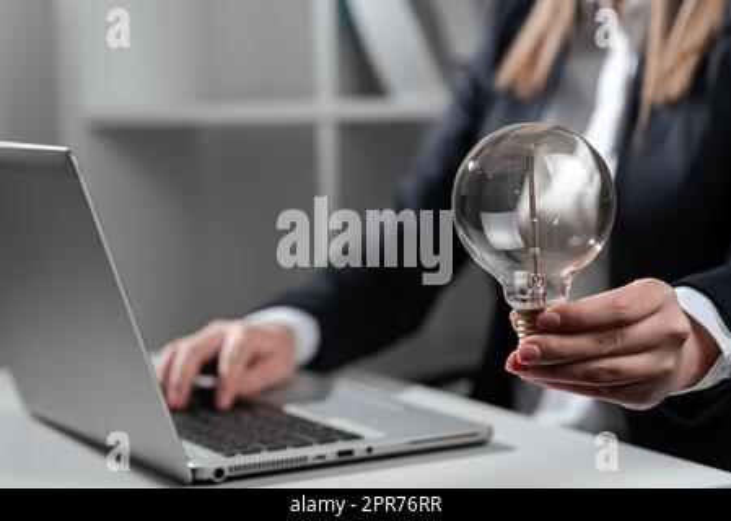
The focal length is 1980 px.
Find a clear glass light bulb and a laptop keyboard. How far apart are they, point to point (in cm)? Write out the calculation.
Clear glass light bulb: at (533, 212), depth ≈ 111.8 cm
Laptop keyboard: at (253, 429), depth ≈ 138.4 cm
Difference across the image ≈ 22.5 cm
Depth difference = 138.4 − 111.8 = 26.6 cm
Total distance = √(difference across the image² + depth difference²) = √(22.5² + 26.6²) = 34.8 cm
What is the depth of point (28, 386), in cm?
146.9
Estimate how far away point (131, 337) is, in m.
1.234
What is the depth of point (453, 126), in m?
1.879
